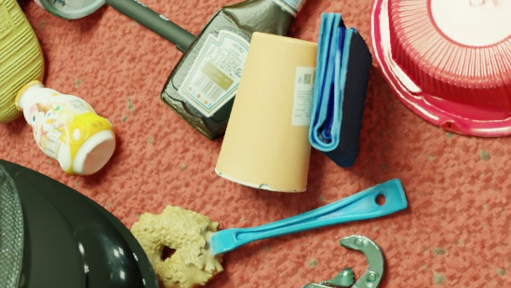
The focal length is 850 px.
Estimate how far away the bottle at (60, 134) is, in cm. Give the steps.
Edges: (21, 89), (107, 162)
True size: about 10.9 cm
Size in pixels = sqrt((107 - 21)^2 + (162 - 89)^2) = 113 px
Distance from the camera = focal length * true size / size in pixels = 850 * 10.9 / 113 = 82.0 cm
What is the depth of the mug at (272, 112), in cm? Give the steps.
Edges: (285, 36), (257, 188)
True size: about 13.0 cm
Size in pixels = sqrt((285 - 257)^2 + (188 - 36)^2) = 155 px
Distance from the camera = focal length * true size / size in pixels = 850 * 13.0 / 155 = 71.3 cm
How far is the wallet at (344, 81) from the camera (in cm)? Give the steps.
Edges: (342, 18), (328, 157)
True size: about 11.1 cm
Size in pixels = sqrt((342 - 328)^2 + (157 - 18)^2) = 140 px
Distance from the camera = focal length * true size / size in pixels = 850 * 11.1 / 140 = 67.4 cm
